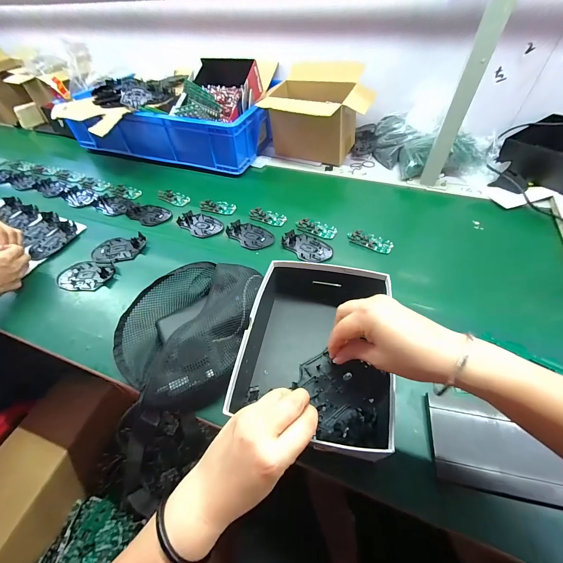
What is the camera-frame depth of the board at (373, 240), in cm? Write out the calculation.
Edge pixels: (348, 234), (392, 250)
True span across the view ≈ 10.4 cm
Span in pixels = sqrt((392 - 348)^2 + (250 - 234)^2) = 47 px
Focal length ≈ 270 px
Depth = focal length * true span / span in pixels = 270 * 10.4 / 47 = 59.7 cm
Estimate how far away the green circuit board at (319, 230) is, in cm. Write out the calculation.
Edge pixels: (296, 222), (335, 235)
True span across the view ≈ 9.7 cm
Span in pixels = sqrt((335 - 296)^2 + (235 - 222)^2) = 41 px
Depth = focal length * true span / span in pixels = 270 * 9.7 / 41 = 63.9 cm
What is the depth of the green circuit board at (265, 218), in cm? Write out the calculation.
Edge pixels: (249, 211), (285, 222)
True span across the view ≈ 9.3 cm
Span in pixels = sqrt((285 - 249)^2 + (222 - 211)^2) = 38 px
Depth = focal length * true span / span in pixels = 270 * 9.3 / 38 = 66.1 cm
